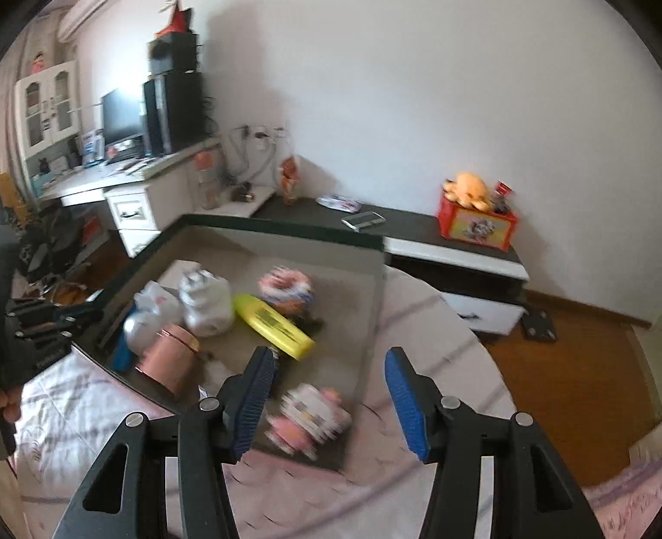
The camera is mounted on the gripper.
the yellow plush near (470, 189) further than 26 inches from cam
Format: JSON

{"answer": true}

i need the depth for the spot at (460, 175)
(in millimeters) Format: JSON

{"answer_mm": 940}

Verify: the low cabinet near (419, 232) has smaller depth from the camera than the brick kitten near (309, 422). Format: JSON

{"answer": false}

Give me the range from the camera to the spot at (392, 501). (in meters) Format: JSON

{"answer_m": 0.127}

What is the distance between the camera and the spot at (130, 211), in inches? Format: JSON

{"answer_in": 33.0}

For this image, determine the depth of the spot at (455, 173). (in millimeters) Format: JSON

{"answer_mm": 1047}

